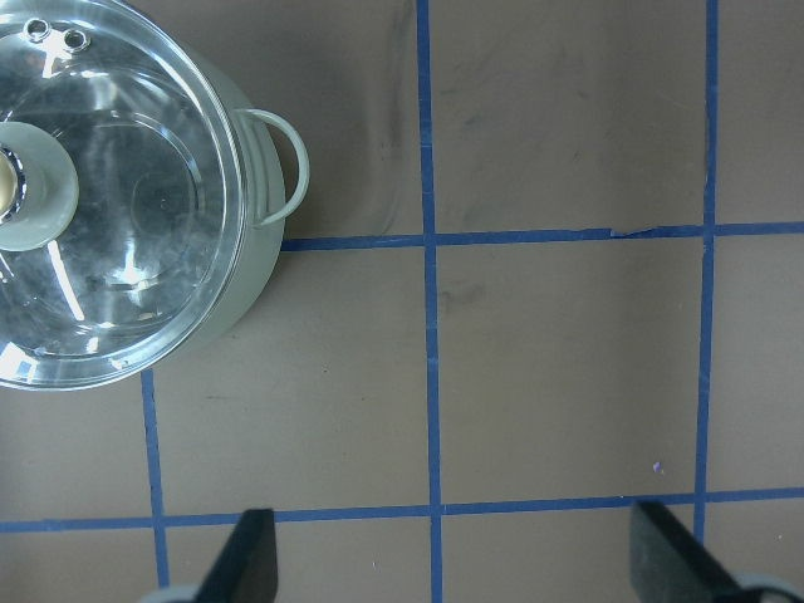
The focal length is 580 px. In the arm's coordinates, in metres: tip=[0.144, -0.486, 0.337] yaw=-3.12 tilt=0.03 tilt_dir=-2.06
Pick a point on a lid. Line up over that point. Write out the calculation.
Lid: at (113, 215)
Spot straight below the gripper: (415, 344)
Error right in the picture ≈ -0.197 m
Error up in the picture ≈ 0.103 m
Picture right, in the arm's axes = (cos(yaw), sin(yaw)) = (cos(-3.12), sin(-3.12)) = (-1.000, -0.022)
Picture up, in the arm's axes = (-sin(yaw), cos(yaw)) = (0.022, -1.000)
Move = error right × picture right + error up × picture up = -0.197 × (-1.000, -0.022) + 0.103 × (0.022, -1.000) = (0.199, -0.099) m
New position = tip + move = (0.144, -0.486) + (0.199, -0.099) = (0.343, -0.585) m
Distance to move = √(0.199² + (-0.099)²) = 0.222 m
Lined up already (within 0.02 m)? 0.222 ≥ 0.02, so no
